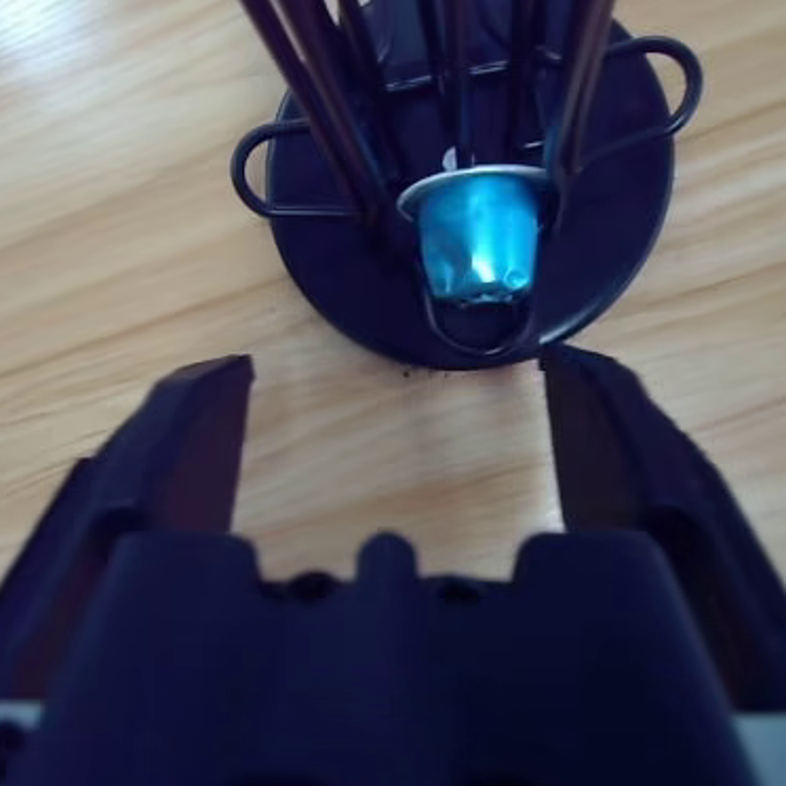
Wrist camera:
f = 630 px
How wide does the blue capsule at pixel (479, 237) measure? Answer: 2.8 centimeters.
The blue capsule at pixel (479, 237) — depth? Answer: 13.7 centimeters.
